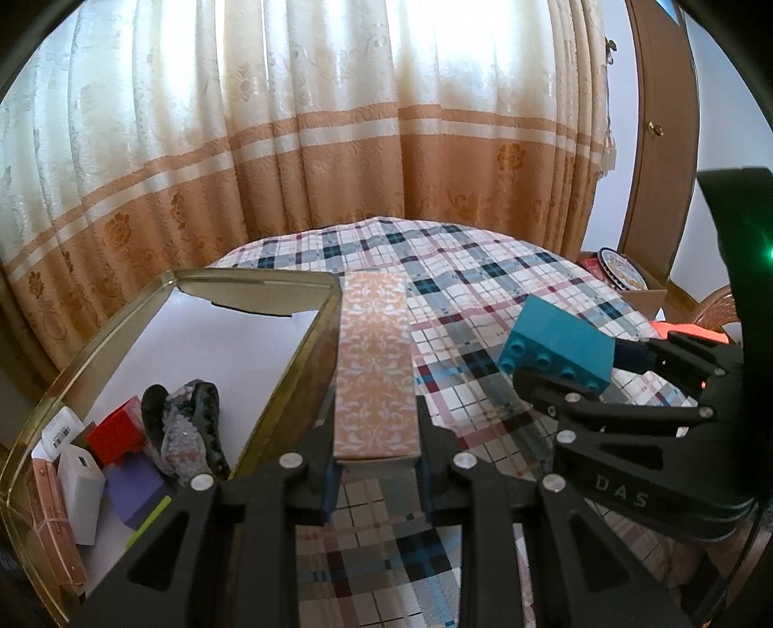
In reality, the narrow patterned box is 2.5 cm wide.
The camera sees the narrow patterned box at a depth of 9.6 cm.
